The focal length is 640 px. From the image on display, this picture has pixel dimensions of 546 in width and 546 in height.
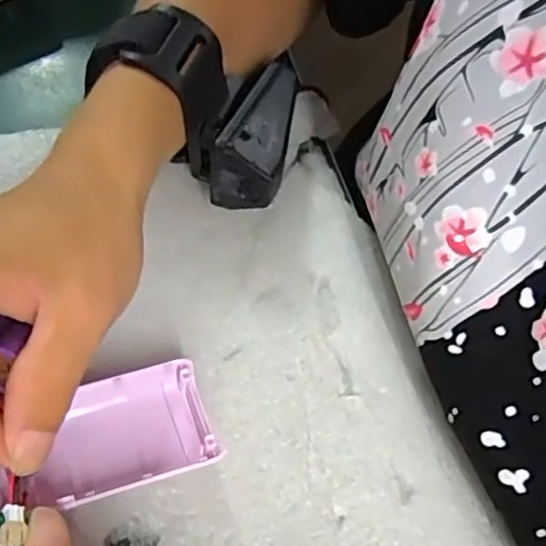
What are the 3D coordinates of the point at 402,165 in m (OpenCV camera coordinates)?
(0.046, -0.038, 0.248)

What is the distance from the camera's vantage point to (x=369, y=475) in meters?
0.250

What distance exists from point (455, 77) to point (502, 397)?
109 mm

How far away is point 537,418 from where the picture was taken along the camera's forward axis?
8.86 inches

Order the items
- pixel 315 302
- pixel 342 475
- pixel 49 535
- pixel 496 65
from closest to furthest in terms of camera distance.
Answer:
pixel 49 535
pixel 496 65
pixel 342 475
pixel 315 302

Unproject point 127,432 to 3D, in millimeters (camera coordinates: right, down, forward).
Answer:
(-55, 60, 232)

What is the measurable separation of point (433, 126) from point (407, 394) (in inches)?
4.15

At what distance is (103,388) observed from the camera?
23.2cm

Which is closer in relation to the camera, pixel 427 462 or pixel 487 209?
pixel 487 209

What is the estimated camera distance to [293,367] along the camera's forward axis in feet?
0.876

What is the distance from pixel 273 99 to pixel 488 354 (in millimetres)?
141

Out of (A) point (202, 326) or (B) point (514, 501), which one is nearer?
(B) point (514, 501)

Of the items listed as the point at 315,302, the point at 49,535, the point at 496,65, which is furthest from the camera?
the point at 315,302

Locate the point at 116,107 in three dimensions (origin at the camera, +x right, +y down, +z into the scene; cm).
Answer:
(-6.3, -6.5, 25.6)

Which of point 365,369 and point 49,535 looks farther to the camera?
point 365,369

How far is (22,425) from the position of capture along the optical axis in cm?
19.1

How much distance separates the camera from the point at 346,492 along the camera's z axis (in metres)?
0.246

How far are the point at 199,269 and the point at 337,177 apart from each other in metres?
0.086

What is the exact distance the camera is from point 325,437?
0.836 ft

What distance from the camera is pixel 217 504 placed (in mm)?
239

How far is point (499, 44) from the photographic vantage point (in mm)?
214

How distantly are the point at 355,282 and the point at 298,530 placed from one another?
10.8cm

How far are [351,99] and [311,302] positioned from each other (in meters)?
0.142
